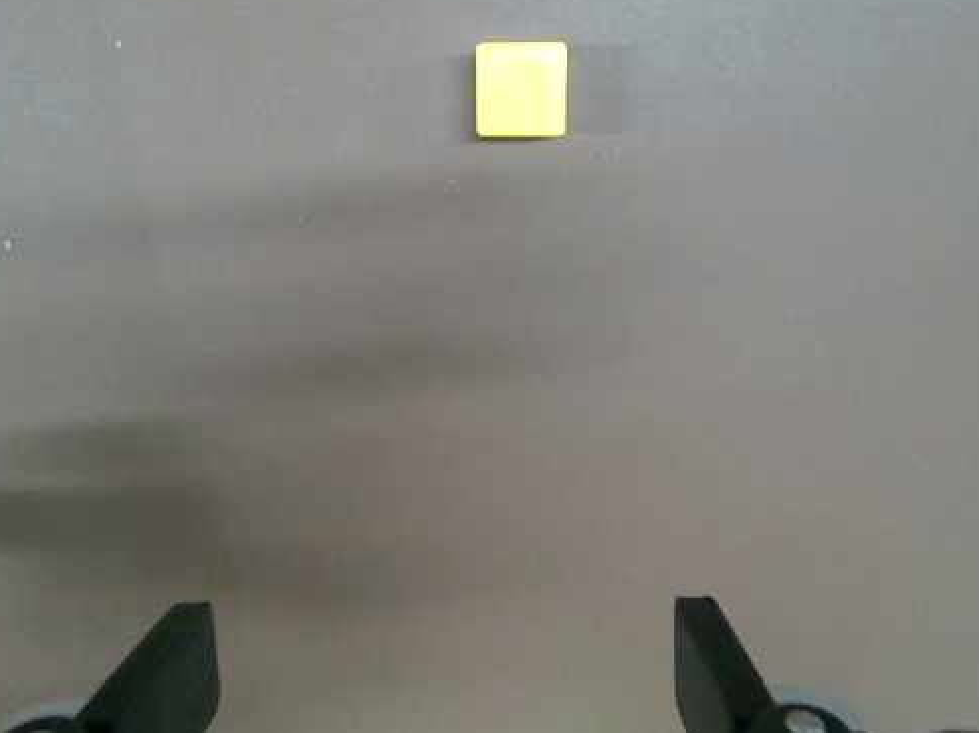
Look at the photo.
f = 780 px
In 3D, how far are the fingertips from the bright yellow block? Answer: roughly 13.3 inches
